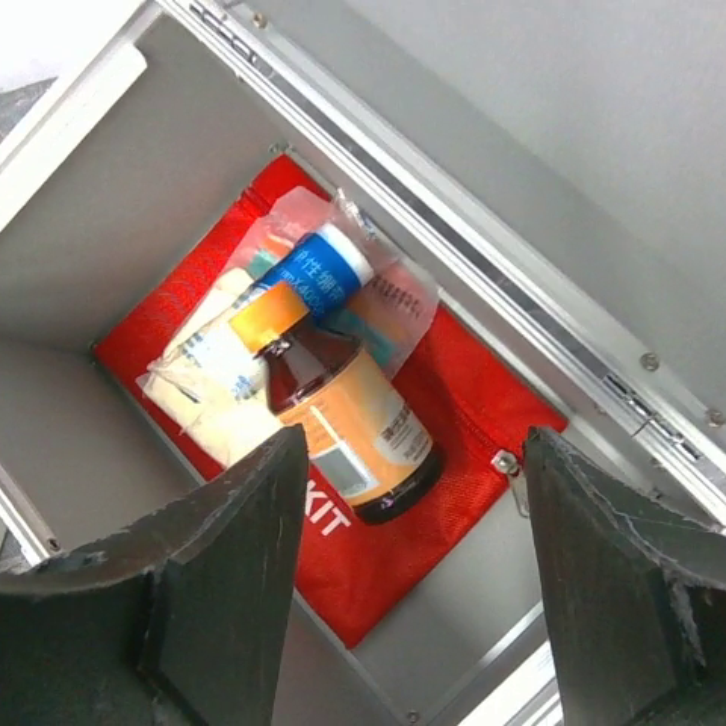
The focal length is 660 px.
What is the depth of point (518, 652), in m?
0.27
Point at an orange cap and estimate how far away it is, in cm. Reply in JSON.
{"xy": [276, 310], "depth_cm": 24.9}
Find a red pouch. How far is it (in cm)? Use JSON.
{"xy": [365, 563], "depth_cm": 28.5}
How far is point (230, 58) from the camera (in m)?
0.21
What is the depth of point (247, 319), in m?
0.25
